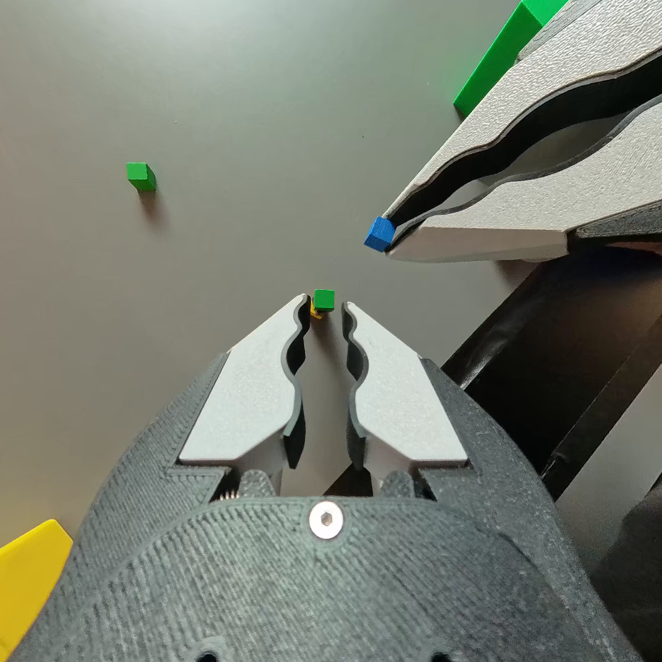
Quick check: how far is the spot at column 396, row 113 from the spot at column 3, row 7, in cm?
They're about 24.0 cm apart.
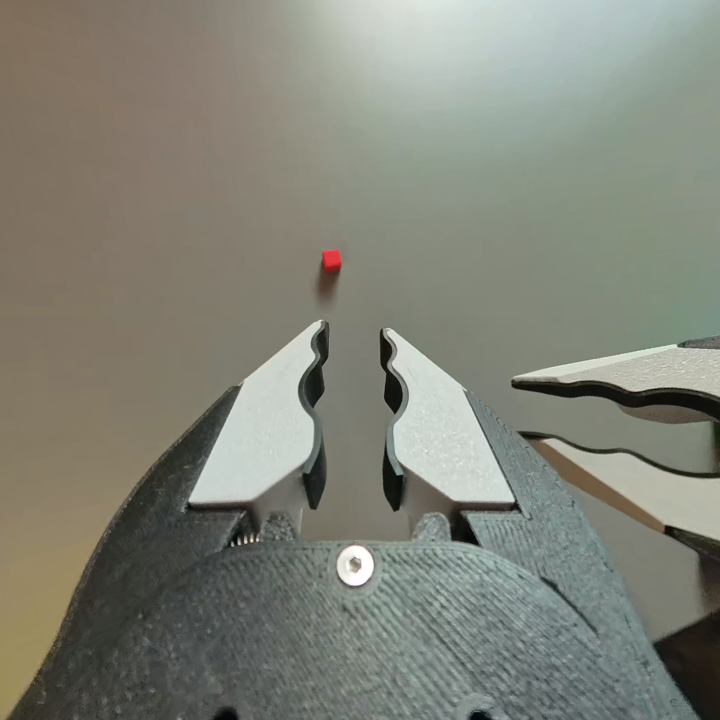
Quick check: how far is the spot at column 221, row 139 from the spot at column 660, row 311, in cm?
They're about 33.5 cm apart.
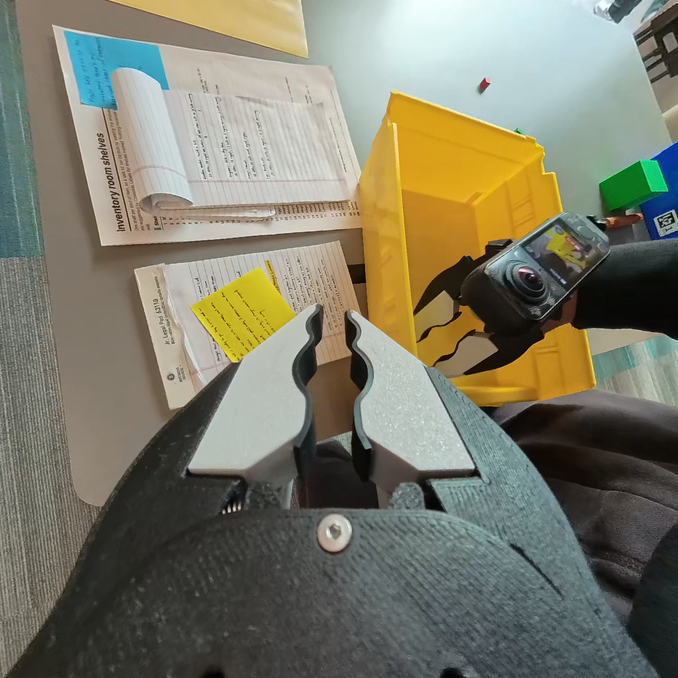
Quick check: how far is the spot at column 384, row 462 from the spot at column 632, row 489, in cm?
They're about 31.5 cm apart.
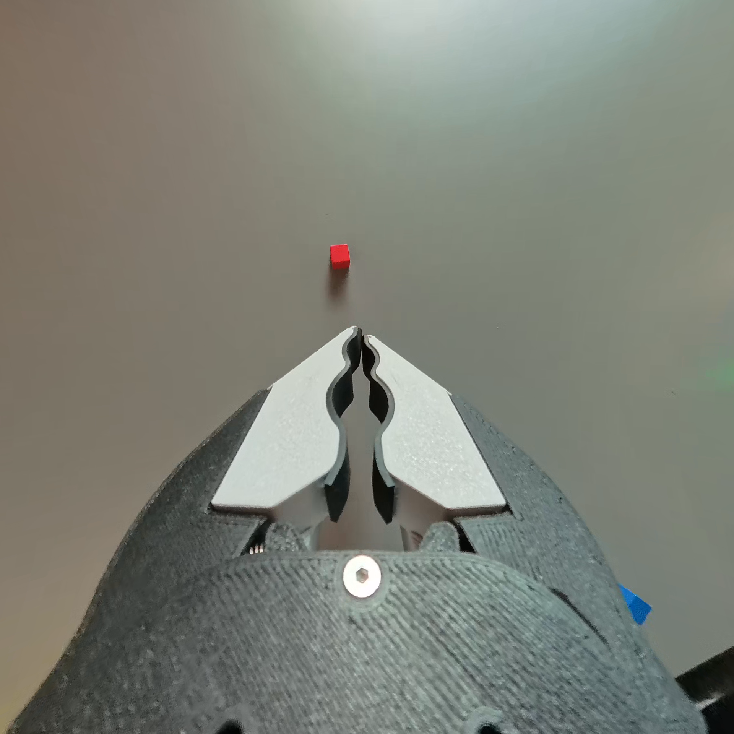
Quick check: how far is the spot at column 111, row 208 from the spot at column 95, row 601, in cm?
They're about 20.3 cm apart.
